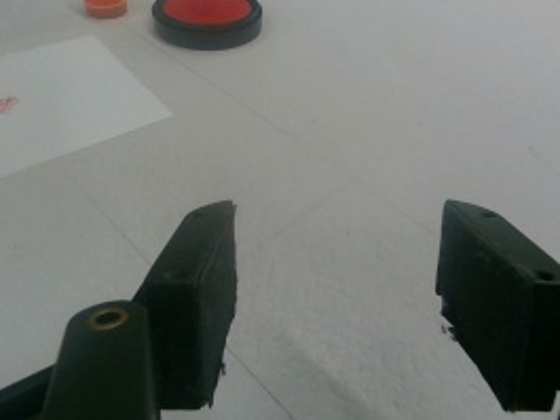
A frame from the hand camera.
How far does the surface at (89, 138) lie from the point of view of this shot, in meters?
Looks like 0.217 meters.
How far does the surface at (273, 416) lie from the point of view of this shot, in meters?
Looks like 0.133 meters.
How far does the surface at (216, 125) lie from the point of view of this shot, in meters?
Looks like 0.227 meters.
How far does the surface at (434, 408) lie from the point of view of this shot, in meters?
Looks like 0.136 meters.
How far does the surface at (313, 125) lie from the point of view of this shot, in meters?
Looks like 0.231 meters.
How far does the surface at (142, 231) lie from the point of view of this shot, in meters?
Looks like 0.179 meters.
